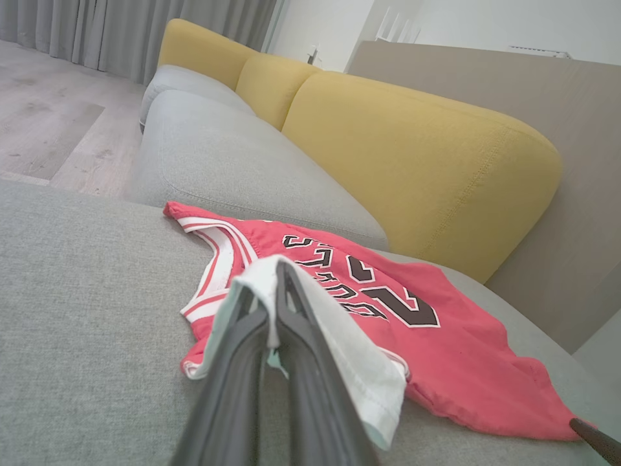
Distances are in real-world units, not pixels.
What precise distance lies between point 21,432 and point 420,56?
63.07 inches

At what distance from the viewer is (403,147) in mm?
888

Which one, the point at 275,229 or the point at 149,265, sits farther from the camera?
the point at 275,229

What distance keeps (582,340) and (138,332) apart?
1.04 meters

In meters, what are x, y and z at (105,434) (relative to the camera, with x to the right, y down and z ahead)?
(-0.094, 0.093, 0.128)

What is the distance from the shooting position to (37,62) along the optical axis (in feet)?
7.05

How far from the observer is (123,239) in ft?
0.85

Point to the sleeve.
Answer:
[354,362]

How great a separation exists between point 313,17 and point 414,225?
2.16 m

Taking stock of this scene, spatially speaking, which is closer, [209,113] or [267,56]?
[209,113]

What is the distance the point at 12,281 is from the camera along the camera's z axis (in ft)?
0.56

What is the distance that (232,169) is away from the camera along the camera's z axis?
2.076 ft

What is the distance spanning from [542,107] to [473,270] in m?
0.50

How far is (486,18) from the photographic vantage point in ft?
4.77

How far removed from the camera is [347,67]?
5.959 ft

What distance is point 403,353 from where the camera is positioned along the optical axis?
272mm

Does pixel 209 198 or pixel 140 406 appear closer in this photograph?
pixel 140 406

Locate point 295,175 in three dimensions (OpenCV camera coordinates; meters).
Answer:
(-0.038, -0.137, 0.769)
